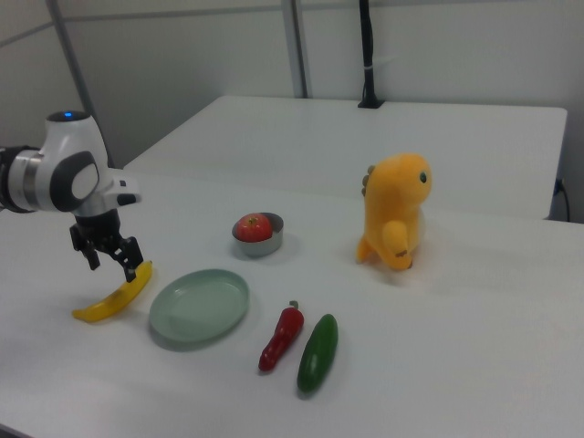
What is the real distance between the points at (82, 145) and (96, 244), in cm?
23.9
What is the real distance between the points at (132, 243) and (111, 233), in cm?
4.2
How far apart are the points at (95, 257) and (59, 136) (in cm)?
32.3
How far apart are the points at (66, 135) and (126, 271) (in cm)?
30.7
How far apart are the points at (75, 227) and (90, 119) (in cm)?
25.4
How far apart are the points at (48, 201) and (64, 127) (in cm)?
12.5
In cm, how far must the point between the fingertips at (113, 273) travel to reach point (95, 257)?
5.0
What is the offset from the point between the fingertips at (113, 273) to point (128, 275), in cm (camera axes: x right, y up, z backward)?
4.0, 0.0, 3.5
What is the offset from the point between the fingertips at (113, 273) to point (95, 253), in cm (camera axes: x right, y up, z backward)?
-3.8, 4.1, -0.2
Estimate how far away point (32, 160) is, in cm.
86.4
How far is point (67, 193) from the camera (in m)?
0.866
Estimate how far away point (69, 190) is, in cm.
86.5
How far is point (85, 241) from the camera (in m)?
1.120
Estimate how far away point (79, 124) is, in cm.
90.4
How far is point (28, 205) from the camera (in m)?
0.878
